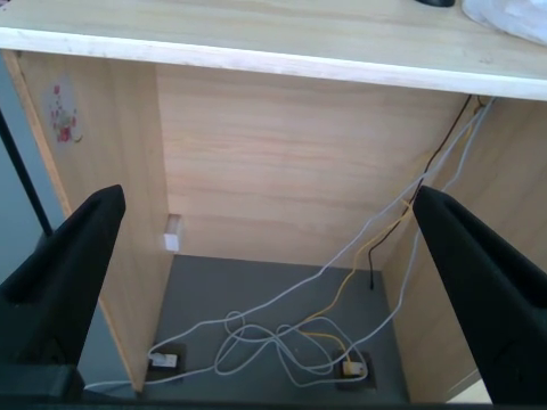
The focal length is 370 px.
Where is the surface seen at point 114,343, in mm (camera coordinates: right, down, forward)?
(-320, 279, 721)

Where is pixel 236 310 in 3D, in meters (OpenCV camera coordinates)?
(-0.118, 0.330, 1.157)

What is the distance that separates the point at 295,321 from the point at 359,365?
217mm

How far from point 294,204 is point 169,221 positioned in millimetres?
377

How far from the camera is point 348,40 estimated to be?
13.57 inches

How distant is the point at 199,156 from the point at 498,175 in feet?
2.242

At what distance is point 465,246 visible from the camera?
10.7 centimetres

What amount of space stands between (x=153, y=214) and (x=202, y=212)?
0.753ft

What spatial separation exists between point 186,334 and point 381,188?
70.5 cm

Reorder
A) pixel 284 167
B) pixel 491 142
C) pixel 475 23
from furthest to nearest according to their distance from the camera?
pixel 284 167 > pixel 491 142 > pixel 475 23

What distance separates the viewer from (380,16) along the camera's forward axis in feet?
1.344

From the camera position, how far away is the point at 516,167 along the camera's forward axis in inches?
30.03

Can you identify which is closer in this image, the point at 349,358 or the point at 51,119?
the point at 51,119

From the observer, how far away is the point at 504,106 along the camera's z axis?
81.1 cm

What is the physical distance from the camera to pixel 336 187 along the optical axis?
1065 mm

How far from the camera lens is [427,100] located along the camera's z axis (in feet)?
2.908

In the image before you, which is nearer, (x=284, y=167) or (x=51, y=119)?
(x=51, y=119)

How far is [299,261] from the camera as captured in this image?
1.293 m

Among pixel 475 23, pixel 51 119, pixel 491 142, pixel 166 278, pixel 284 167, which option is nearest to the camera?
pixel 51 119

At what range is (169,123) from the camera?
908 millimetres

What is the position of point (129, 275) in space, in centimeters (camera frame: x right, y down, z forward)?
(-29.6, 14.4, 74.3)

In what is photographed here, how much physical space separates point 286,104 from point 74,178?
54.9 centimetres

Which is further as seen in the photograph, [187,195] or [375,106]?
[187,195]
